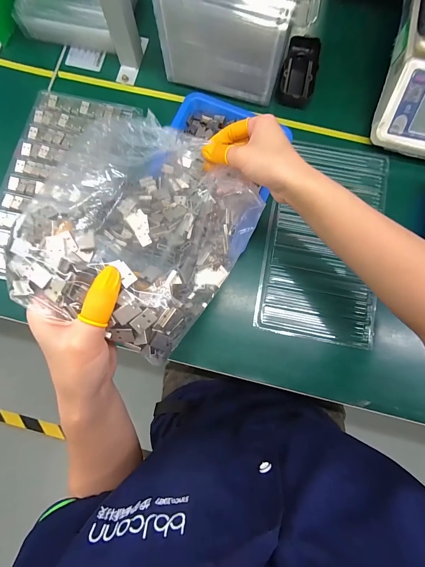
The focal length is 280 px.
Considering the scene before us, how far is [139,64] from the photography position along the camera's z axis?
0.45 meters

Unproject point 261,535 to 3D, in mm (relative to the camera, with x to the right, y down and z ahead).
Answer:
(28, 142, 156)

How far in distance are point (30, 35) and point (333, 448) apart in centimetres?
71.8

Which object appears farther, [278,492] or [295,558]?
[278,492]

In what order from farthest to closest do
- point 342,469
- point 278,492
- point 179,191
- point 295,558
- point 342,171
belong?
1. point 342,171
2. point 179,191
3. point 342,469
4. point 278,492
5. point 295,558

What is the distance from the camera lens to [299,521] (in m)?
0.18

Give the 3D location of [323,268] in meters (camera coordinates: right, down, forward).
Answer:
(0.184, -0.025, 0.459)

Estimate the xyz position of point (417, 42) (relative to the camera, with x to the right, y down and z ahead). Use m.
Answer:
(0.262, -0.309, 0.354)

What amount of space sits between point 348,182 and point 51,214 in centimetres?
41.2

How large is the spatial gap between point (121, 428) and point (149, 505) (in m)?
0.09

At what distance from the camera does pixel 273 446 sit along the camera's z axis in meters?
0.25

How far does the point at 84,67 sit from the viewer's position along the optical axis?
45.7 cm

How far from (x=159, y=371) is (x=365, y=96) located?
64.0cm

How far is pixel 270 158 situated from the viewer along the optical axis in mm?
266

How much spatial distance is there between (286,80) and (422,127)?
21.7 cm

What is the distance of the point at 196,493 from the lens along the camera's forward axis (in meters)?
0.22

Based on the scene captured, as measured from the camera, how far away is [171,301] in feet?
0.70

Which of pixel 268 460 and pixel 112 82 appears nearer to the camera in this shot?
pixel 268 460

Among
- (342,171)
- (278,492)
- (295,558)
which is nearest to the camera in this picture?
(295,558)

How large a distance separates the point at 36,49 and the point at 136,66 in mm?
174

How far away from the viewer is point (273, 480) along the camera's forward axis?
0.21m

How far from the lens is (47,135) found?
1.372 feet
